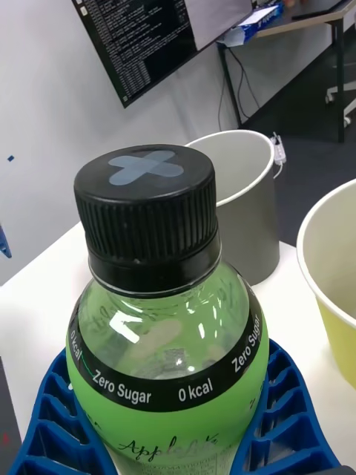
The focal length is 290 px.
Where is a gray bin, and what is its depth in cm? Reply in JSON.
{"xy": [245, 192], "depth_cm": 38.5}
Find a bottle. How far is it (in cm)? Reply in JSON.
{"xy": [166, 326], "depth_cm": 8.6}
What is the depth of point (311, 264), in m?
0.307
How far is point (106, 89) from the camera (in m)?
1.705
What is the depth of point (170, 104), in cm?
201.9
